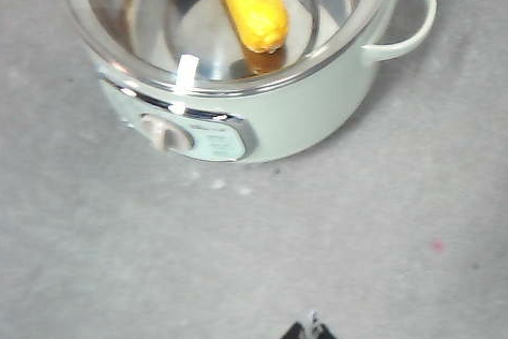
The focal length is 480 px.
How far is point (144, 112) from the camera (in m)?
0.34
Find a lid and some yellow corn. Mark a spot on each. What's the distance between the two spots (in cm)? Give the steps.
Lid: at (134, 39), depth ≈ 39.8 cm
Yellow corn: at (253, 12), depth ≈ 36.2 cm
Difference in the image plane ≈ 10.2 cm
Depth difference = 39.8 - 36.2 = 3.6 cm
Total distance = √(difference in the image plane² + depth difference²) = √(10.2² + 3.6²) = 10.8 cm
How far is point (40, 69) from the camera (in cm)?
45.3
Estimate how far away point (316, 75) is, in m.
0.32
